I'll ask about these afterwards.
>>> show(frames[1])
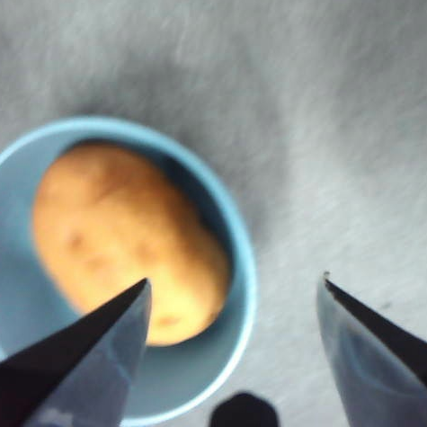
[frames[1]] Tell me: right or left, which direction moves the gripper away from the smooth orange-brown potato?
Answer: right
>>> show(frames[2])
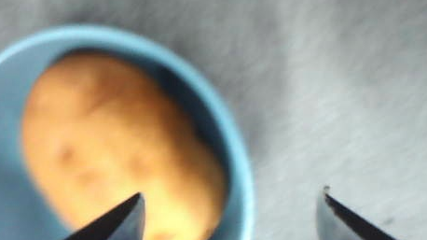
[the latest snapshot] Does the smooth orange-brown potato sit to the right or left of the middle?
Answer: left
